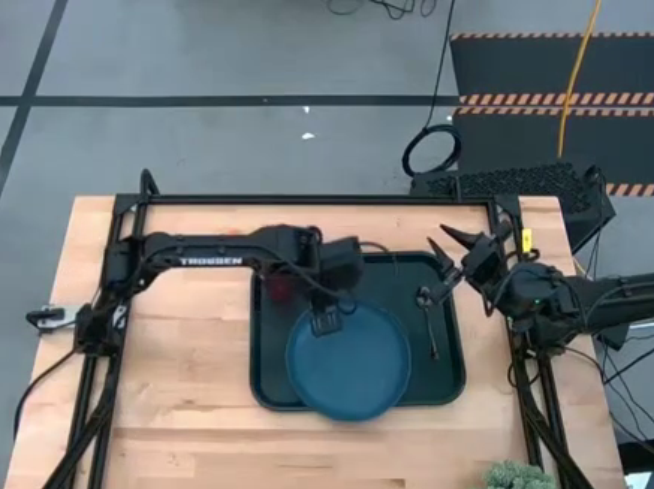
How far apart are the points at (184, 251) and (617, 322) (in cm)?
74.9
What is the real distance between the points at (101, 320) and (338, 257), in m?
0.45
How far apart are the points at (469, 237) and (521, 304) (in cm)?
15.0
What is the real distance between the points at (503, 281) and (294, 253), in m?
0.34
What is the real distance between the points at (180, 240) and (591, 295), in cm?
63.8
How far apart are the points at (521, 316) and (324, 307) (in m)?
0.32
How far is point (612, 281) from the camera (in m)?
0.75
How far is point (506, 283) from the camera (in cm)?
76.2
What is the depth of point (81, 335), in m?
0.89
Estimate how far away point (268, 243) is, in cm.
71.0
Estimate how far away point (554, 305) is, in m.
0.73
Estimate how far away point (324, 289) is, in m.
0.84
